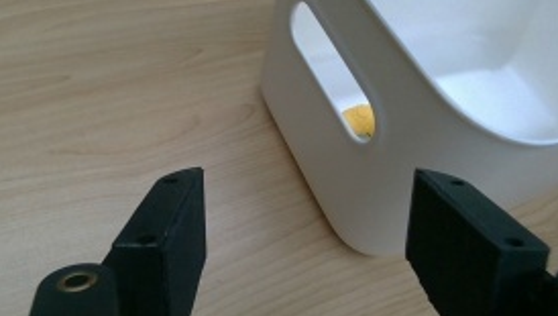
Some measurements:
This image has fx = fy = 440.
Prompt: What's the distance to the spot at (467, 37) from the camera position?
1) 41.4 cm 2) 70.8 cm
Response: 1)

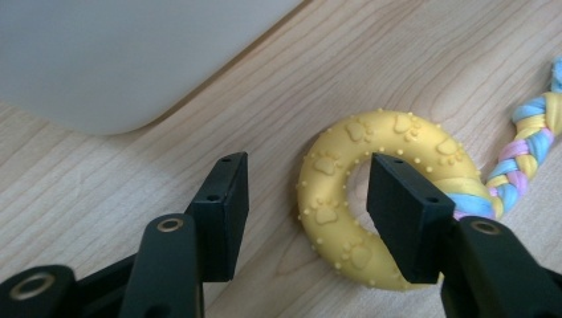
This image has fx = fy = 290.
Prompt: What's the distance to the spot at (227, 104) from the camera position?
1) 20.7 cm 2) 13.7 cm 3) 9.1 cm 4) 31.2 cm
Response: 2)

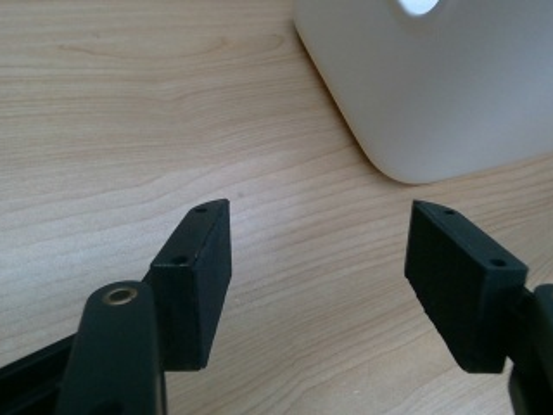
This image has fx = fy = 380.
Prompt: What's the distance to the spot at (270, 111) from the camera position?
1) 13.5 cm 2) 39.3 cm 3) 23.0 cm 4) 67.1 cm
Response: 3)

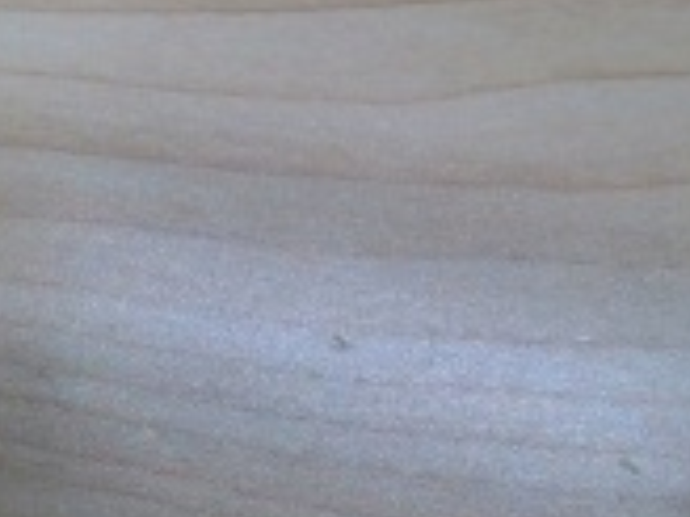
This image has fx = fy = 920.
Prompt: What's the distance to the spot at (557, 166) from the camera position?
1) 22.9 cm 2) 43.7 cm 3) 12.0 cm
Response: 3)

